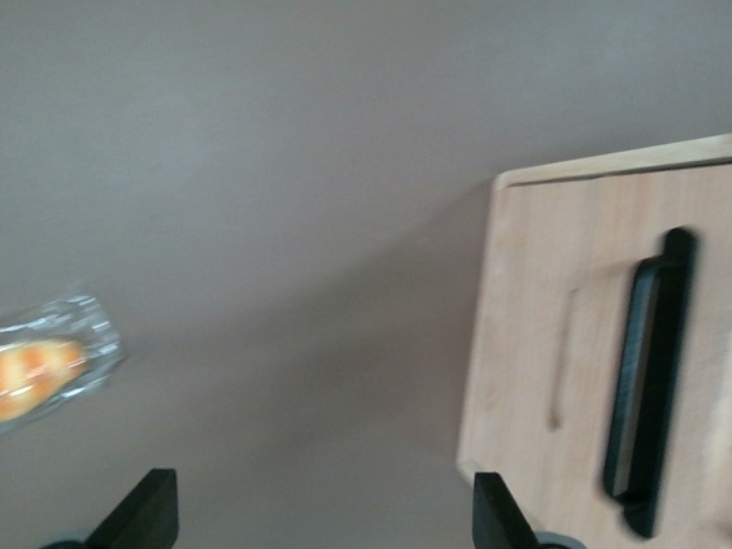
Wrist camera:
Q1. Which of the surface at (91, 21) and the surface at (646, 104) is the camera farther from?
A1. Of the two, the surface at (91, 21) and the surface at (646, 104), the farther is the surface at (646, 104).

Q2. The surface at (216, 240) or the surface at (719, 204): which one is farther away from the camera?
A2. Between the surface at (216, 240) and the surface at (719, 204), the object deeper in the scene is the surface at (216, 240).

Q3. How far away from the viewer does the surface at (339, 288) sit?
A3. The z-distance from the camera to the surface at (339, 288) is 0.511 m.

Q4. how far is the surface at (339, 288) from the surface at (216, 240) in real life
A4. Measured in 3D, the distance from the surface at (216, 240) to the surface at (339, 288) is 0.129 m.

Q5. Depth reading at the surface at (523, 474)?
A5. The distance between the lens and the surface at (523, 474) is 0.443 m.

Q6. What depth would a depth sensor at the camera report for the surface at (74, 214)?
A6. The depth at the surface at (74, 214) is 0.431 m.

